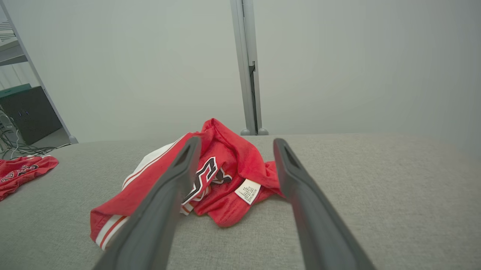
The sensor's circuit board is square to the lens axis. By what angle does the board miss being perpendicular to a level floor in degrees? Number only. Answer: 26
